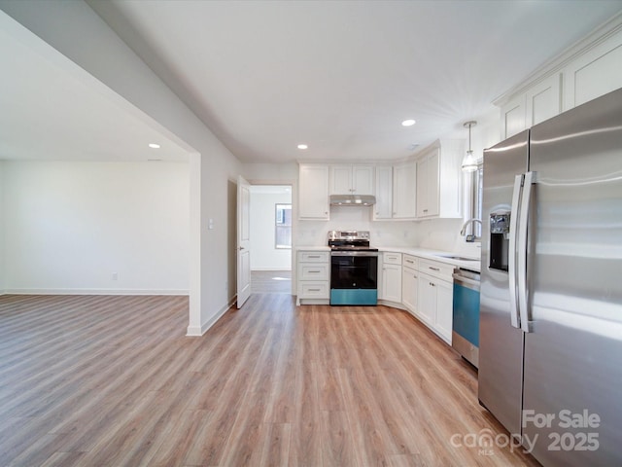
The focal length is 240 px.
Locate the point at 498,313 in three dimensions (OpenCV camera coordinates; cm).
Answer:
(119, 51, 151)

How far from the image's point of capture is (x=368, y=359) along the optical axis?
7.64 feet

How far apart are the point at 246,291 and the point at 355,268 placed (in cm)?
196

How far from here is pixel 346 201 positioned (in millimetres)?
4188

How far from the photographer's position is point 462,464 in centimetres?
129

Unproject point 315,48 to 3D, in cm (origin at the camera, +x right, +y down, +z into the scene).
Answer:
(3, -128, 164)

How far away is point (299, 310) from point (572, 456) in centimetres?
301

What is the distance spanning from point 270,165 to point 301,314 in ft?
9.37

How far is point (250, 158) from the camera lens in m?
4.34

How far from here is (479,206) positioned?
314 cm

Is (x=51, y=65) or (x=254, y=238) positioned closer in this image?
(x=51, y=65)

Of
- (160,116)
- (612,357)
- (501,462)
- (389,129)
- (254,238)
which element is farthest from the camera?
(254,238)

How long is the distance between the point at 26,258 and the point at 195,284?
14.0ft

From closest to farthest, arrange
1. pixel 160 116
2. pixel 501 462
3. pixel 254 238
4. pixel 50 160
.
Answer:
pixel 501 462 → pixel 160 116 → pixel 50 160 → pixel 254 238

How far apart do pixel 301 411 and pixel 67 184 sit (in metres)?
5.71

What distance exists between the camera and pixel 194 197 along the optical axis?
112 inches

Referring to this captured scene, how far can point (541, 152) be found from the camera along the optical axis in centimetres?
123

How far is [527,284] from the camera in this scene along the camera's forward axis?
126 centimetres

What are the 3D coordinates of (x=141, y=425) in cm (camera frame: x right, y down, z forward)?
(-110, 124, 154)

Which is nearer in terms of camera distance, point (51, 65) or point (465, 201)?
point (51, 65)

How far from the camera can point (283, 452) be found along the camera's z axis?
1347 mm

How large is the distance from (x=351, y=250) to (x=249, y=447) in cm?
291

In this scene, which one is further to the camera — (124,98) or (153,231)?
(153,231)
